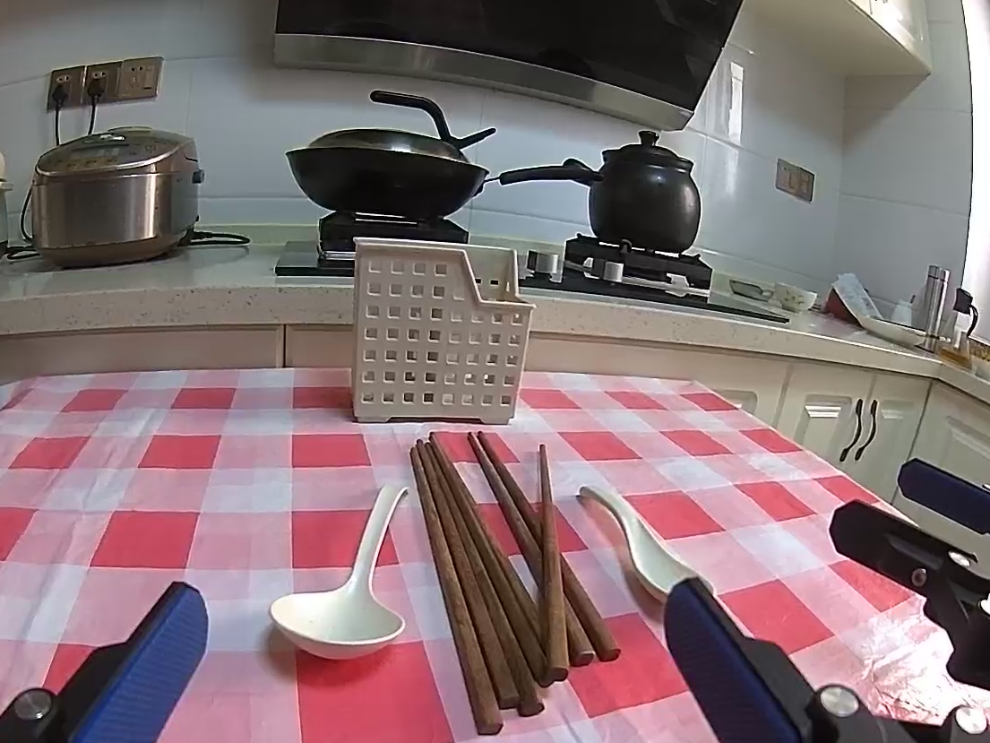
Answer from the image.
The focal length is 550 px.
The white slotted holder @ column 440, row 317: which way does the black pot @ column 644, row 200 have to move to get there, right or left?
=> left
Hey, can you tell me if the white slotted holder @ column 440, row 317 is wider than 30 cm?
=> no
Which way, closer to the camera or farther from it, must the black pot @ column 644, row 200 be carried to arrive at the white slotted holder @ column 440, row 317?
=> closer
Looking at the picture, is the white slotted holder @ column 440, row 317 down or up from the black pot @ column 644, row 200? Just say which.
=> down
